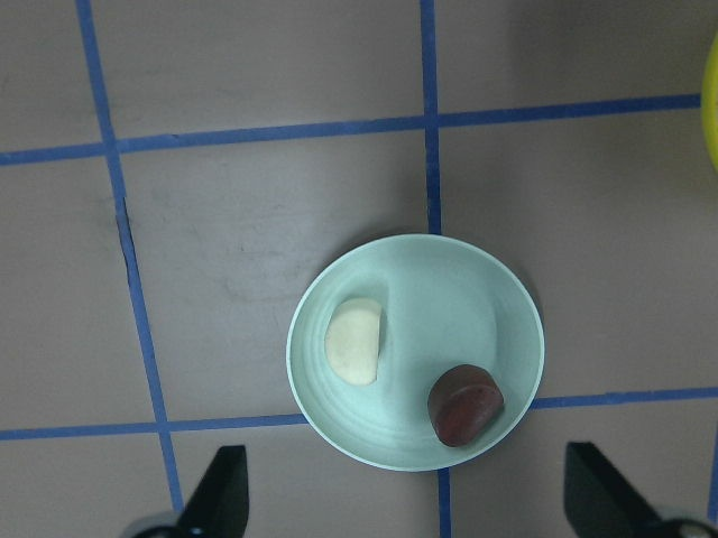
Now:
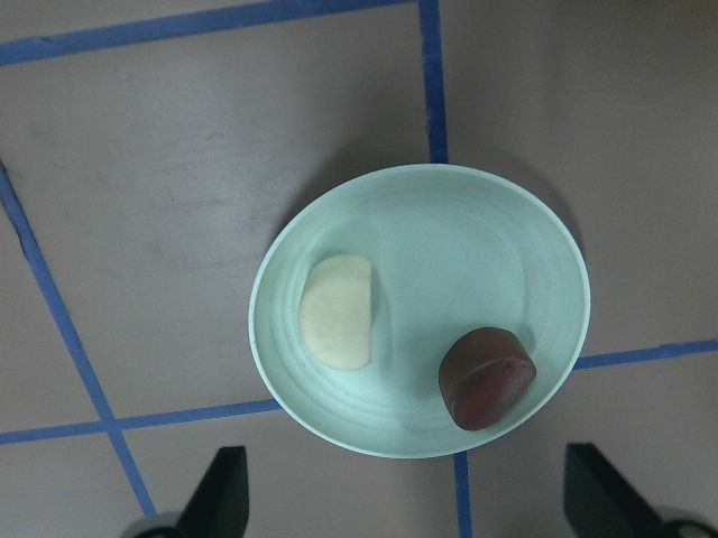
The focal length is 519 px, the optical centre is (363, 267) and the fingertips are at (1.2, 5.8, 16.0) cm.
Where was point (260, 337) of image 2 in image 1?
[294, 358]
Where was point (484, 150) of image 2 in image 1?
[468, 231]
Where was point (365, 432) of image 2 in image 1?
[367, 446]
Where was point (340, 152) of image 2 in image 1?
[364, 224]
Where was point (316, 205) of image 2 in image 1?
[345, 258]
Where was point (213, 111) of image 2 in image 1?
[280, 190]
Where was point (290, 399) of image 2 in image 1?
[311, 411]
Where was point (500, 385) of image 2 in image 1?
[474, 407]
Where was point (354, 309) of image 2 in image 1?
[367, 335]
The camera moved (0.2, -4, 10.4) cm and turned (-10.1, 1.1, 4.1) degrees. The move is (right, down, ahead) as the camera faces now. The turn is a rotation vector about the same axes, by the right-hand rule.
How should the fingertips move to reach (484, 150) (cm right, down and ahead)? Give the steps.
Same point in image 1: (468, 231)
Lens distortion: small
With the camera's turn undone = (468, 231) rotated by (10.1, -1.1, -4.1) degrees = (454, 130)
Shift in x = 454 - 484 = -30 px
Pixels from centre = 454 - 363 = 91 px
Depth = (focal length * move right - pixels from centre * move ahead) / shift = (519 * 0.2 - 91 * 10.4) / (-30) = (103.8 - 946.4) / (-30) = -842.6 / (-30) = 28.1 cm
Right of the camera = (x - centre x) * depth / focal length = (484 - 363) * 28.1 / 519 = 6.6 cm
Down from the camera = (y - centre y) * depth / focal length = (150 - 267) * 28.1 / 519 = -6.3 cm
From the fingertips = (right, down, depth) - fingertips = (6.6, -6.3, 28.1) - (1.2, 5.8, 16.0) = (5.4, -12.1, 12.1) cm
Between the fingers? no
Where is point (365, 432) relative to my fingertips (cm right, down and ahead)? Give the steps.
Same point in image 1: (367, 446)
Lens distortion: small
With the camera's turn undone = (367, 446) rotated by (10.1, -1.1, -4.1) degrees = (366, 348)
Shift in y = 348 - 432 = -84 px
Pixels from centre = 348 - 267 = 81 px
Depth = (focal length * move down - pixels from centre * move ahead) / shift = (519 * (-4) - 81 * 10.4) / (-84) = (-2076 - 842.4) / (-84) = -2918.4 / (-84) = 34.7 cm
Right of the camera = (x - centre x) * depth / focal length = (365 - 363) * 34.7 / 519 = 0.1 cm
Down from the camera = (y - centre y) * depth / focal length = (432 - 267) * 34.7 / 519 = 11.0 cm
From the fingertips = (right, down, depth) - fingertips = (0.1, 11.0, 34.7) - (1.2, 5.8, 16.0) = (-1.1, 5.2, 18.7) cm
Between the fingers? no
